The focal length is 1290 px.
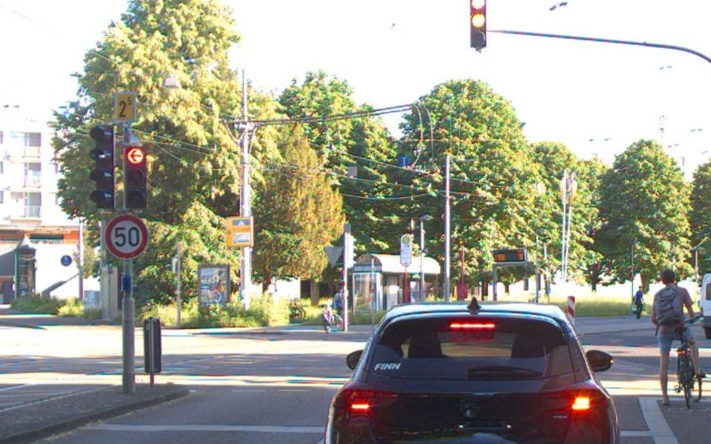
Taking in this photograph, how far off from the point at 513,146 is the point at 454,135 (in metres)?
3.86

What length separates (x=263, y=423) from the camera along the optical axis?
14789mm

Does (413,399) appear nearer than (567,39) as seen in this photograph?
Yes

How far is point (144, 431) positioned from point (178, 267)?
4694 cm

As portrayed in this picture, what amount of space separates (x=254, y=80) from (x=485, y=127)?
15.3 metres

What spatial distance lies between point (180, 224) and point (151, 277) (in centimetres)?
329

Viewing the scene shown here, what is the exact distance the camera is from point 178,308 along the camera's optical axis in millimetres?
62609

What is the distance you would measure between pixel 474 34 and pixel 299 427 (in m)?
8.46

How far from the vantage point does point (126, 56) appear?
58617 mm

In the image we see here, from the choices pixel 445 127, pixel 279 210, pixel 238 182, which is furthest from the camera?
pixel 445 127

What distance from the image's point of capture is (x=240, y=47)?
2496 inches

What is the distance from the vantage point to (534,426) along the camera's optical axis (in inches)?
269

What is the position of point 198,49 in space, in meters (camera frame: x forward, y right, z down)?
(60.10, -6.99, -7.41)

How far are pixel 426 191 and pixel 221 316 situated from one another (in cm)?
2073

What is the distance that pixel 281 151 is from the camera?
65.4 meters

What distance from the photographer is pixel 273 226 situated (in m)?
64.9

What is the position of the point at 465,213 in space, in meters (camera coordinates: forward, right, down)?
(76.70, 6.53, -0.53)

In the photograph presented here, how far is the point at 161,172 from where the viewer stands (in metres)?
62.1

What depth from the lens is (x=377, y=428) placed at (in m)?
6.98

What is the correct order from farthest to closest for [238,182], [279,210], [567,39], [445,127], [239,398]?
[445,127]
[279,210]
[238,182]
[567,39]
[239,398]

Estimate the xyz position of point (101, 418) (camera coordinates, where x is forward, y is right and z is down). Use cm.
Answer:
(1508, -287, 215)

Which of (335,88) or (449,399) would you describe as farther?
(335,88)

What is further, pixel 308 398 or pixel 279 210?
pixel 279 210
